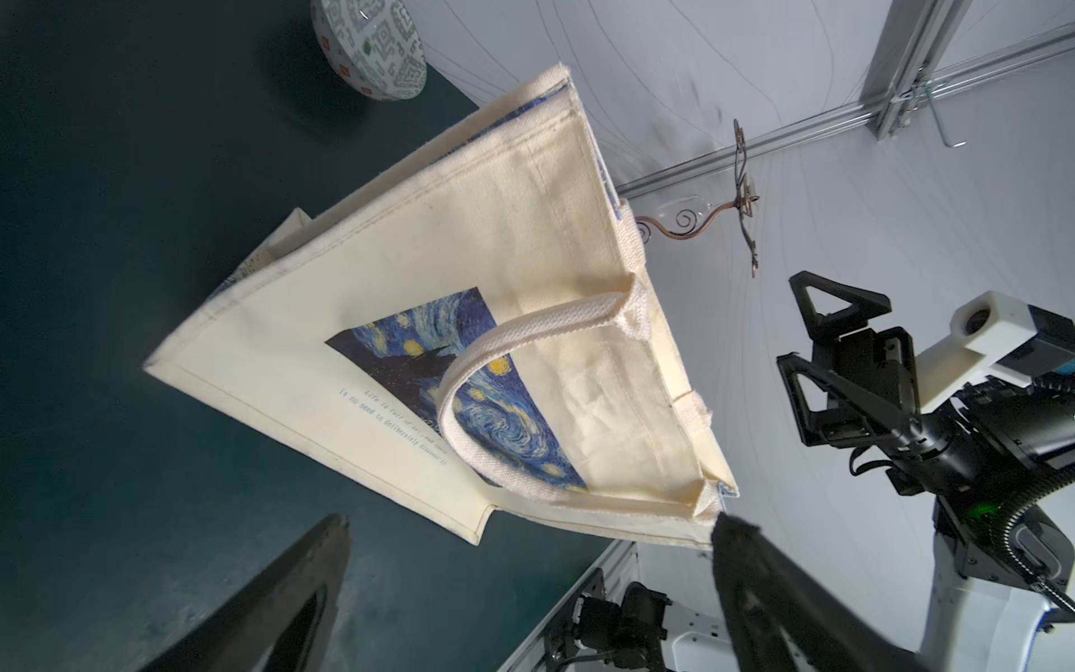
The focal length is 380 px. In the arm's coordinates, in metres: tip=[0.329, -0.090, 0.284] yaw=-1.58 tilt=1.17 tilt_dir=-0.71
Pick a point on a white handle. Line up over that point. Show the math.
White handle: at (613, 309)
Spot straight below the gripper: (175, 495)
Error right in the picture ≈ 0.068 m
Error up in the picture ≈ 0.082 m
Picture right, in the arm's axes = (cos(yaw), sin(yaw)) = (cos(-1.58), sin(-1.58)) = (-0.009, -1.000)
Picture up, in the arm's axes = (-sin(yaw), cos(yaw)) = (1.000, -0.009)
Move = error right × picture right + error up × picture up = 0.068 × (-0.009, -1.000) + 0.082 × (1.000, -0.009) = (0.081, -0.069) m
Target = tip + move = (0.329, -0.090) + (0.081, -0.069) = (0.410, -0.159) m
Length of the move = √(0.081² + (-0.069)²) = 0.106 m
Lined up before moving (within 0.02 m)? 0.106 ≥ 0.02, so no
